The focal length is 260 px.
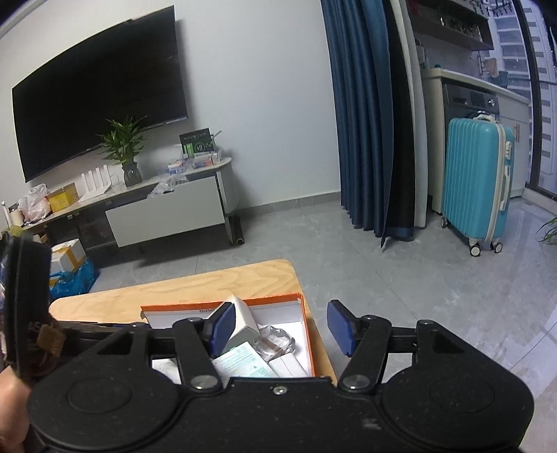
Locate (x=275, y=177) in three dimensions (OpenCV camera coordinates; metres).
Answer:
(-0.037, -0.432, 1.609)

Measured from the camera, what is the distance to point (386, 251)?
1.127 meters

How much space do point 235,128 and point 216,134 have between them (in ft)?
0.390

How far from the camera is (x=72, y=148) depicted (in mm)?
1164

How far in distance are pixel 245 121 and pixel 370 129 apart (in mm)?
750

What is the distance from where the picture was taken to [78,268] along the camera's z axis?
1.092 metres

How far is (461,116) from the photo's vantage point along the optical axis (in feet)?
3.515

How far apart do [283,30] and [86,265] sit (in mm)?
1778

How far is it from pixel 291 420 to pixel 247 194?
165.1 centimetres

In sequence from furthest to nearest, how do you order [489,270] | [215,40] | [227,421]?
[215,40]
[489,270]
[227,421]

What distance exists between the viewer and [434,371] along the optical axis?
0.179 feet

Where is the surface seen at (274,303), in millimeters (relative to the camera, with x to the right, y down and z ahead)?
(-8, 68, 305)

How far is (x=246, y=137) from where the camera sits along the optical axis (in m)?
1.454

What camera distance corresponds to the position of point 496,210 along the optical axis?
83.4cm

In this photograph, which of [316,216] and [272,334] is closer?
[272,334]

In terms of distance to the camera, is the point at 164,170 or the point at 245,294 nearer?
the point at 245,294

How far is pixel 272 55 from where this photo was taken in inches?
48.37

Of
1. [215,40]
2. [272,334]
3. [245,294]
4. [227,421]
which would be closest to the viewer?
[227,421]

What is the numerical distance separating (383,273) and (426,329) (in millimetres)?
988

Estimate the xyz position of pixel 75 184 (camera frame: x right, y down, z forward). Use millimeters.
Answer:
(-1379, -416, 1297)

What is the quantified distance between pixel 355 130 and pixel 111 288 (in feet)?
4.844

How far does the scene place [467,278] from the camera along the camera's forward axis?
85.7 centimetres

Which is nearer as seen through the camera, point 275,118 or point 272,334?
point 272,334
